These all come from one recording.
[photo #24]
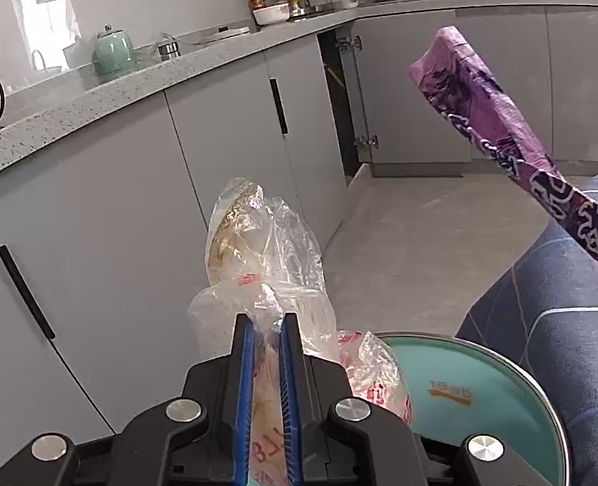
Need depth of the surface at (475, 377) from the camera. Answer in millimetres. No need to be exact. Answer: Approx. 284 mm.
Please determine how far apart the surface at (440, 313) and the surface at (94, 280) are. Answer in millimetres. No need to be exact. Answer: Approx. 924 mm.
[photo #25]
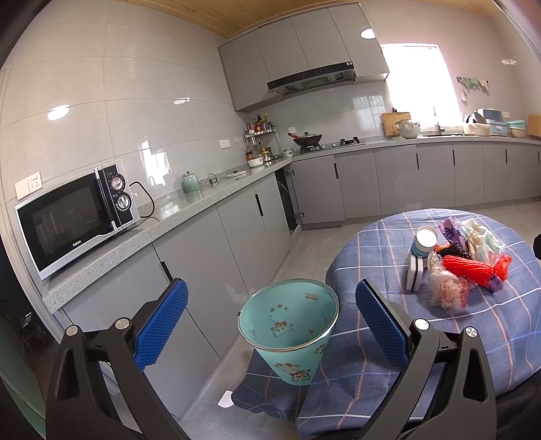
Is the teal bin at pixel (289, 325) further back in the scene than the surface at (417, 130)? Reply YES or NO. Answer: NO.
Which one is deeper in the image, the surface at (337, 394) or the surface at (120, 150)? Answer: The surface at (120, 150).
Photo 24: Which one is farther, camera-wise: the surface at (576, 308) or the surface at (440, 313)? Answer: The surface at (440, 313).
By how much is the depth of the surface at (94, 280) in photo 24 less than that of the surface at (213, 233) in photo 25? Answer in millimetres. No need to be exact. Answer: 347 mm.
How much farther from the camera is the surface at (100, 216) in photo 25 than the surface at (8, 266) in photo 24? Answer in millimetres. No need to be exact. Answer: 96 mm.
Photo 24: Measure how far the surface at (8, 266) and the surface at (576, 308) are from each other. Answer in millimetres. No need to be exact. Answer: Approx. 590 mm.
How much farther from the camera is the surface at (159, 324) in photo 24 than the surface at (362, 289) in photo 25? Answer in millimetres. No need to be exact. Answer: 622 mm.
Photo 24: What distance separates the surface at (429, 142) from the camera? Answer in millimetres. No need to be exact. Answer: Approx. 1810 mm.
